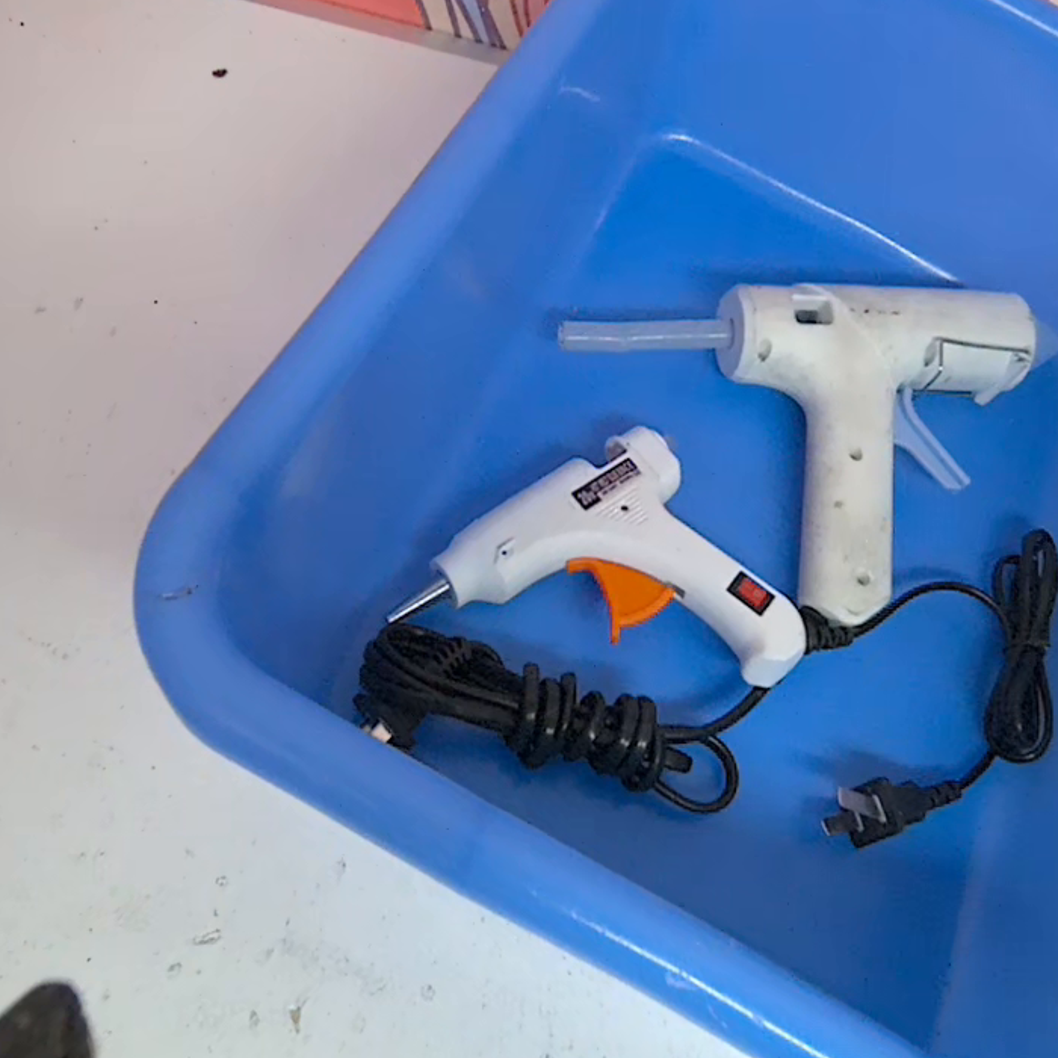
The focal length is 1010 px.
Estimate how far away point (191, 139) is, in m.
0.447
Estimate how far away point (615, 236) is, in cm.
47.5
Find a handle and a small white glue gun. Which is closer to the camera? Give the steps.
Handle: pixel (847, 431), depth ≈ 42.0 cm
Small white glue gun: pixel (594, 519), depth ≈ 37.5 cm
Compare the depths: 37.5 < 42.0
Closer to the camera: small white glue gun
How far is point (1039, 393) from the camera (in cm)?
49.0
